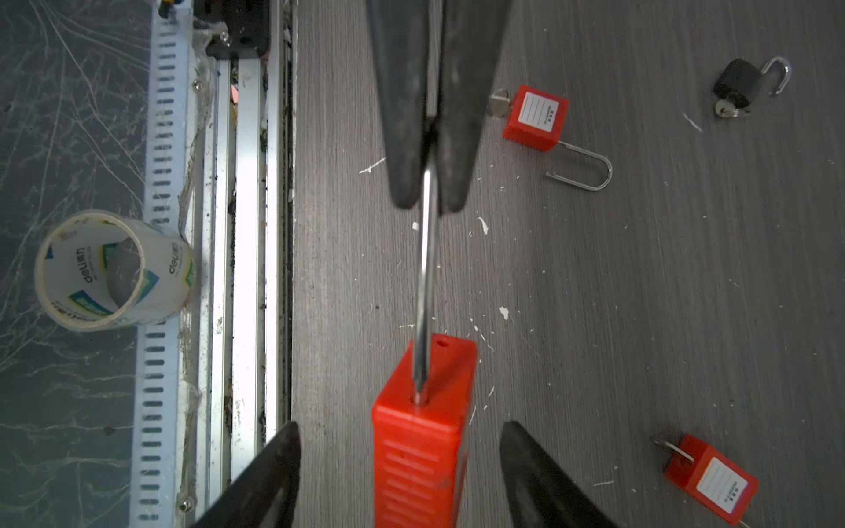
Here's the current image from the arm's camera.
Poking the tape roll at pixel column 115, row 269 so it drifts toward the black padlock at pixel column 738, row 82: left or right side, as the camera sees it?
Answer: Left.
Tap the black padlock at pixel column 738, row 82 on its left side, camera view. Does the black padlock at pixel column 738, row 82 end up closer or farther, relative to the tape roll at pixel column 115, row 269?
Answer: Farther.
